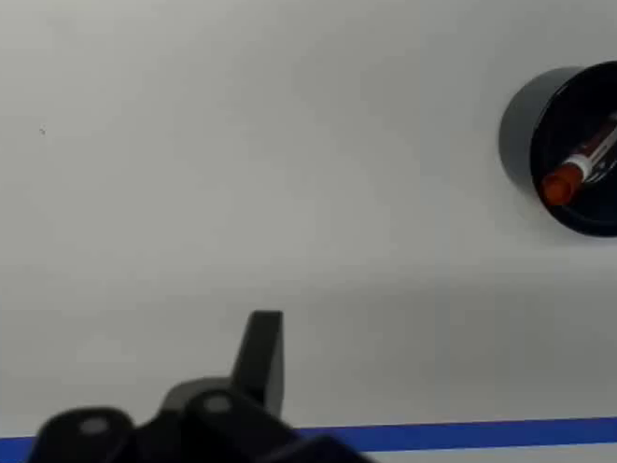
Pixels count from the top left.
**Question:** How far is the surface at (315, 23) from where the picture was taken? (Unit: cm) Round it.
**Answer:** 46 cm.

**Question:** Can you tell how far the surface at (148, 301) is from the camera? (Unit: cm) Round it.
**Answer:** 51 cm.

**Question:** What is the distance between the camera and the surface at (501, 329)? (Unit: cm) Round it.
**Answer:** 52 cm.

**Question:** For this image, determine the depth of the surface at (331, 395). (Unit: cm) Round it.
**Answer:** 54 cm.

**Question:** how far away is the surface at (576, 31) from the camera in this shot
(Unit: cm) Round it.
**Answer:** 47 cm.

